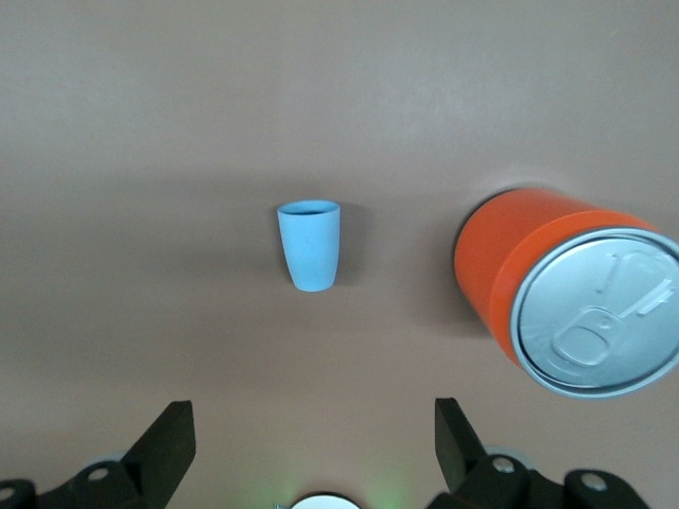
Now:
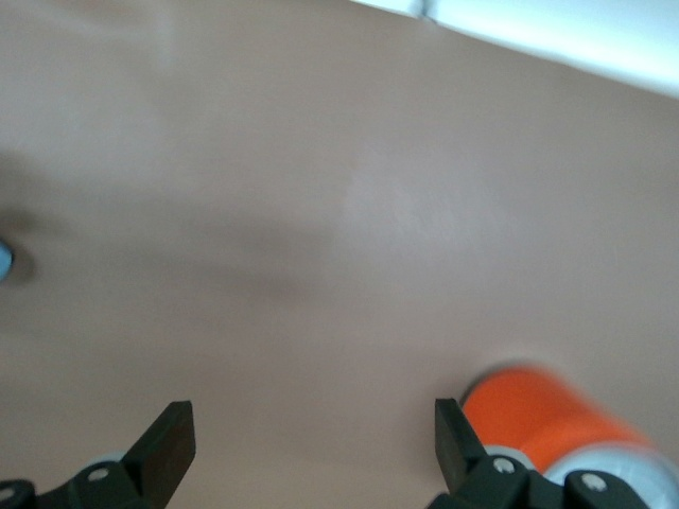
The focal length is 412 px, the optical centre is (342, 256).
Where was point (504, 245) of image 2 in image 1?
[474, 49]
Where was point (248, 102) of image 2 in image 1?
out of view
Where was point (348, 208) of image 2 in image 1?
[286, 47]
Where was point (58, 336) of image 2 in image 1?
[40, 255]
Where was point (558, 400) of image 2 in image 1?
[551, 203]
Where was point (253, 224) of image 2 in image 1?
[189, 91]
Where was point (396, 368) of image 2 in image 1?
[378, 218]
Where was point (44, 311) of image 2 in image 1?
[17, 233]
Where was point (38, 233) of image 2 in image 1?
out of view
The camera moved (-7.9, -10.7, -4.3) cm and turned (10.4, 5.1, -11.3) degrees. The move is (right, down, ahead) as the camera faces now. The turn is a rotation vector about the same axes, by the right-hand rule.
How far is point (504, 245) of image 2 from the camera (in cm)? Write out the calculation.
In image 1: (474, 49)
Lens distortion: small
With the camera's turn undone = (474, 49) rotated by (-10.4, -5.1, 11.3) degrees = (455, 162)
Shift in y = 162 - 245 = -83 px
Pixels from centre = 162 - 256 = -94 px
Depth = (focal length · move down - pixels from centre · move ahead) / shift = (412 · (-10.7) - (-94) · (-4.3)) / (-83) = (-4408.4 - 404.2) / (-83) = -4812.6 / (-83) = 58.0 cm
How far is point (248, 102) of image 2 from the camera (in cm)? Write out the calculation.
In image 1: out of view, so can't triangulate
Depth by eye ≈ 56.0 cm
